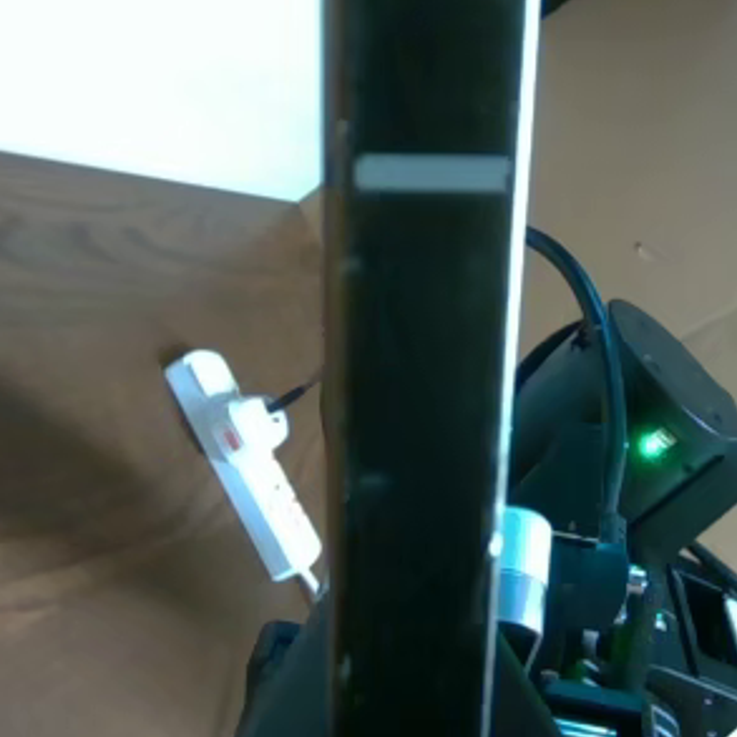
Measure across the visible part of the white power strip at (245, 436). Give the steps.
True size ~ 20.7 cm
Endpoints: (200, 350), (313, 563)
Size in pixels = sqrt((313 - 200)**2 + (563 - 350)**2) = 241 px
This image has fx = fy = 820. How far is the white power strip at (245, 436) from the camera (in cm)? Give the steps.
Depth = focal length * true size / size in pixels = 820 * 20.7 / 241 = 70.4 cm
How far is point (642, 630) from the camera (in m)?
0.257
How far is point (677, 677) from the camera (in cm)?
26.5
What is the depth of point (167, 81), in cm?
70.0
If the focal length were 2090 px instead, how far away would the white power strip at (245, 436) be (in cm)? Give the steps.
Depth = focal length * true size / size in pixels = 2090 * 20.7 / 241 = 179.5 cm
